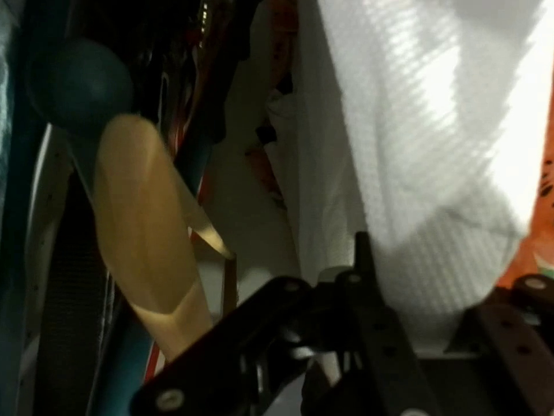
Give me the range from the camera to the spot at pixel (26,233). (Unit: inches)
5.9
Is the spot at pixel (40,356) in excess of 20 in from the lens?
No.
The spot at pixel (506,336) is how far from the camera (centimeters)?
8.8
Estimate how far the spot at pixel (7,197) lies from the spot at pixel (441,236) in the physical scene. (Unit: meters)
0.140
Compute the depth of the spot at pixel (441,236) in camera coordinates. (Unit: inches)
4.0
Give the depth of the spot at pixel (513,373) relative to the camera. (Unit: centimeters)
7.5
